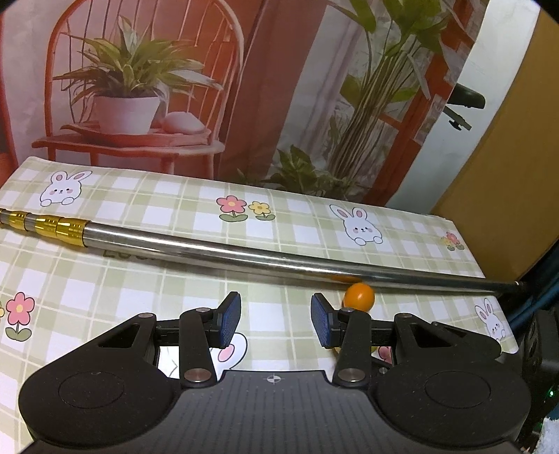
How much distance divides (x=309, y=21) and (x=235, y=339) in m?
0.495

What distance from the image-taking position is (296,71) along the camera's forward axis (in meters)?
0.418

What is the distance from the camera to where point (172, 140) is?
479 mm

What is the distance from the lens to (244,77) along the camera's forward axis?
16.29 inches

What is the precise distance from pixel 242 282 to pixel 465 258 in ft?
1.503

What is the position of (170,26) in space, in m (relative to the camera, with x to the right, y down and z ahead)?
(-0.174, -0.351, 0.304)

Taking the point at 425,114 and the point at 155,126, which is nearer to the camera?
the point at 155,126

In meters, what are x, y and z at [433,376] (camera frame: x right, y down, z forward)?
(0.042, 0.037, 0.052)

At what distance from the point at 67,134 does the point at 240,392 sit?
0.599 metres

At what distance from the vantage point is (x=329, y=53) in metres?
0.393

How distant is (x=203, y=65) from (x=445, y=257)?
0.561 m

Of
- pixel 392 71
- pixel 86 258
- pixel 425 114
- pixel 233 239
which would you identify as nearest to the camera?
pixel 86 258

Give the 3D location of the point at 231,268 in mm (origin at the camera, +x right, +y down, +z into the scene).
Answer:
(-43, 32, 261)

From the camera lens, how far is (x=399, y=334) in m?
0.078

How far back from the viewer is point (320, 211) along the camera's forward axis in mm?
396

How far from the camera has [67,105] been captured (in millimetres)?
345

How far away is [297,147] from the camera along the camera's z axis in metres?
0.552

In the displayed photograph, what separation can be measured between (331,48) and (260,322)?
47.2cm

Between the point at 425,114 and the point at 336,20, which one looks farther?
the point at 425,114

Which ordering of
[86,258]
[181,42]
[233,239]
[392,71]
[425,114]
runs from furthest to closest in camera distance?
1. [425,114]
2. [392,71]
3. [181,42]
4. [233,239]
5. [86,258]

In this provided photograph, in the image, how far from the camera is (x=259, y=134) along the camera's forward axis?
1.693 ft

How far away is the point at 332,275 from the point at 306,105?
0.363 meters

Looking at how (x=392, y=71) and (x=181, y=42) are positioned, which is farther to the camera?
(x=392, y=71)
